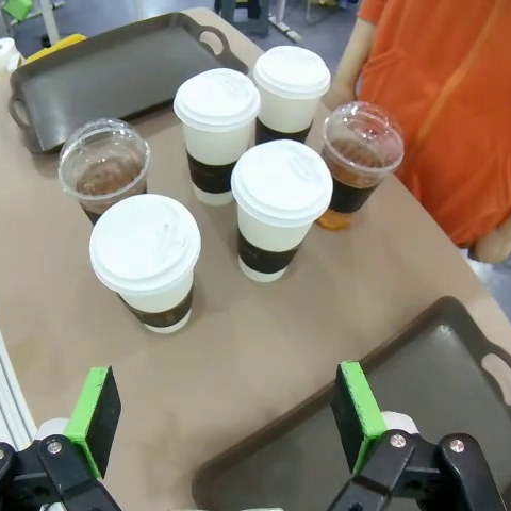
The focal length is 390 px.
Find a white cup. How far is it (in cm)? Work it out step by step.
Location: (144, 244)
Edges: (90, 253), (193, 269)
Apparent size = sqrt((193 - 90)^2 + (269 - 253)^2) = 104 px
Physical size ≈ 8.3 cm
Depth = focal length * physical size / apparent size = 390 * 8.3 / 104 = 31.1 cm
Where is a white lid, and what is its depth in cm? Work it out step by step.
Location: (281, 181)
Edges: (231, 183), (332, 183)
Apparent size = 332 - 231 = 101 px
Physical size ≈ 8.9 cm
Depth = focal length * physical size / apparent size = 390 * 8.9 / 101 = 34.4 cm
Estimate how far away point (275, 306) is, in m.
0.450
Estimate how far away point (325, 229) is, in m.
0.500
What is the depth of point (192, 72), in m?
0.636
